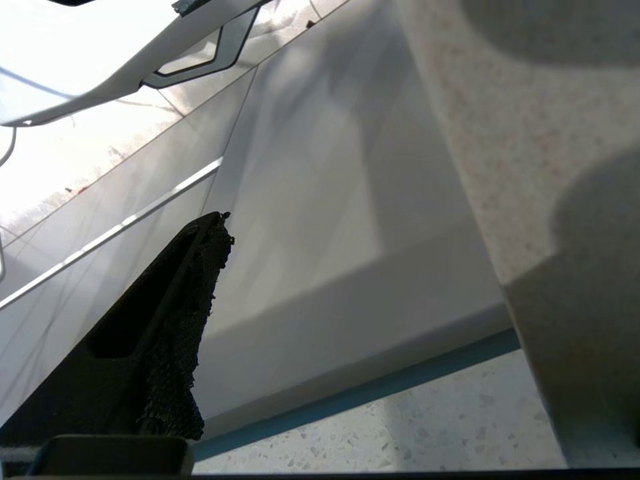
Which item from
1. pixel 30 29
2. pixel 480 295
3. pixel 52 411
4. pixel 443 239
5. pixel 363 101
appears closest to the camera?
pixel 52 411

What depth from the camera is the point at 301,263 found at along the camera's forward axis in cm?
27.4

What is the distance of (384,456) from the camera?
0.137 meters

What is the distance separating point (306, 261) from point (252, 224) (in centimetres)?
9.2

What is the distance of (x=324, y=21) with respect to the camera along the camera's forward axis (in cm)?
68.6

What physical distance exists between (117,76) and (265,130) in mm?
279

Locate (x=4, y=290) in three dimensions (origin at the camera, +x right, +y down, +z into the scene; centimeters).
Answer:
(-52.3, 8.4, 75.0)

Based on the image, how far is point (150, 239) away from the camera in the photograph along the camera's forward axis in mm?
473

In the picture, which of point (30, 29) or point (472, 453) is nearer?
point (472, 453)

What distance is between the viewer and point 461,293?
0.186m

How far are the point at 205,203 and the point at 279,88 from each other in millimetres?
215

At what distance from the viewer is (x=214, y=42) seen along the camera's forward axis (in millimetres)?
615

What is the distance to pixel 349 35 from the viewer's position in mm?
546

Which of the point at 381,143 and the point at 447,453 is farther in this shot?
the point at 381,143

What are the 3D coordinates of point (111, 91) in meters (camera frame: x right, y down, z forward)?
(-0.301, -0.215, 0.644)

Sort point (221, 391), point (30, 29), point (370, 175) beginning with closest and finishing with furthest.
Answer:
point (221, 391), point (370, 175), point (30, 29)

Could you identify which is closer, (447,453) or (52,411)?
(52,411)

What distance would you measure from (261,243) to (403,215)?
121mm

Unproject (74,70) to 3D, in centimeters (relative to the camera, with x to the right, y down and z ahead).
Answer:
(-33.4, -23.1, 60.9)

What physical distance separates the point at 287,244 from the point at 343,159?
0.082 m

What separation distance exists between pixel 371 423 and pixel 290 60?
0.595m

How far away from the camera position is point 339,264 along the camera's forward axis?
25.0 centimetres

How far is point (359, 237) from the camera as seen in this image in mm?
256
